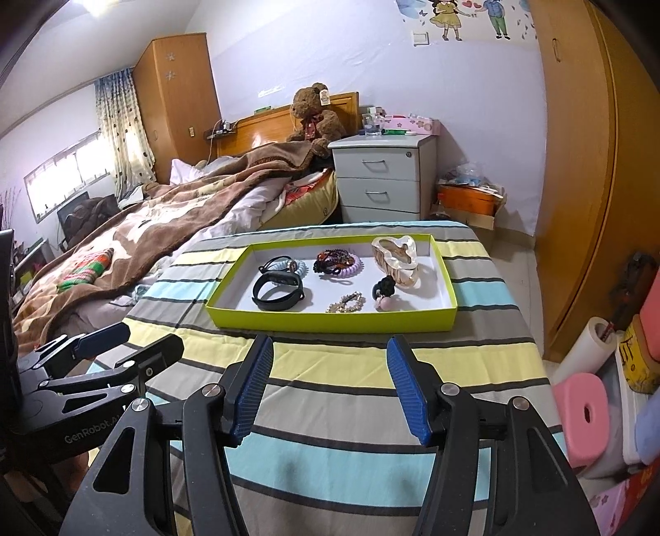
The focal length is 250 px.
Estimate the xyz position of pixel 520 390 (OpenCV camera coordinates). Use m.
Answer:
(0.171, 0.101, 0.161)

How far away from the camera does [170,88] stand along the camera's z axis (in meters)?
1.400

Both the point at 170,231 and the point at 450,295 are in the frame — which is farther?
the point at 170,231

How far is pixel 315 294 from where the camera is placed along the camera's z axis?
1.024ft

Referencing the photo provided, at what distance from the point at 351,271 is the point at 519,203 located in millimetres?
1300

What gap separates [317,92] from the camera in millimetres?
1047

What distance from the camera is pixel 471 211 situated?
3.428 ft

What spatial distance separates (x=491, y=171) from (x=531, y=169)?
239 millimetres

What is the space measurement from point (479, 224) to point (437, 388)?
1.176 m

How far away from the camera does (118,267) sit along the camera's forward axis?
2.026ft

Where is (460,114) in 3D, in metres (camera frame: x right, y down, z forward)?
(0.684, -0.843, 0.982)

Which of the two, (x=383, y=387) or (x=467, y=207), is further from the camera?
(x=467, y=207)

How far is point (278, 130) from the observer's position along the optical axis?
157.5 centimetres

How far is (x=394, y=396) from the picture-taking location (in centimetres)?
19.3

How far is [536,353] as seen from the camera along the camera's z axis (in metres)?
0.183

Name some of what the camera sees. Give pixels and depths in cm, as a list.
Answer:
- lime-green tray [330, 320]: 24.5 cm

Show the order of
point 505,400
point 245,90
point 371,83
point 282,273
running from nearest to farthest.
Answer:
point 505,400, point 282,273, point 371,83, point 245,90

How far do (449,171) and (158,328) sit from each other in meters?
1.382
